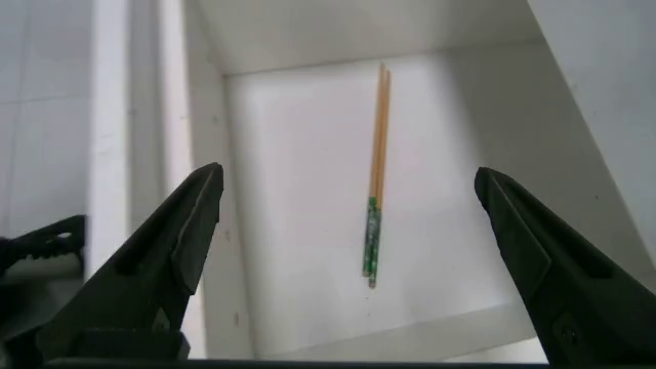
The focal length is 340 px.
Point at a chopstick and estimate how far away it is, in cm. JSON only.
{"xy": [374, 206], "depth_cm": 35.7}
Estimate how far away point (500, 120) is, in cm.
40.5
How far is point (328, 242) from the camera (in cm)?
34.2
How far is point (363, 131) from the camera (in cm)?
38.8
